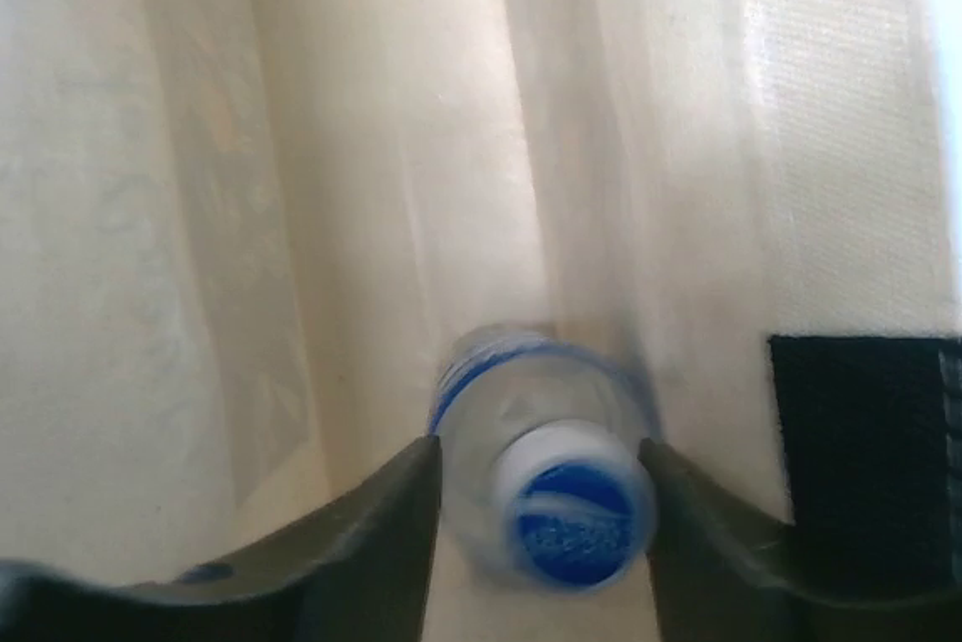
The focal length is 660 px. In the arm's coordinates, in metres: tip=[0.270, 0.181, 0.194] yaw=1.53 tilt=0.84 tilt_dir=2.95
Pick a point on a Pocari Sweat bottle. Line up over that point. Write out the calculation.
Pocari Sweat bottle: pixel (508, 488)
Going straight down, the gripper lands at: (538, 451)
Error right in the image ≈ -0.011 m
Error up in the image ≈ 0.000 m
Image right, in the arm's axes = (cos(yaw), sin(yaw)) = (cos(1.53), sin(1.53)) = (0.041, 0.999)
Image up, in the arm's axes = (-sin(yaw), cos(yaw)) = (-0.999, 0.041)
Move = error right · image right + error up · image up = -0.011 · (0.041, 0.999) + 0.000 · (-0.999, 0.041) = (0.000, -0.011) m
Target = tip + move = (0.270, 0.181) + (0.000, -0.011) = (0.270, 0.170) m
Distance to move = √(0.000² + (-0.011)²) = 0.011 m
Lined up before the move (within 0.02 m)? 0.011 < 0.02, so yes
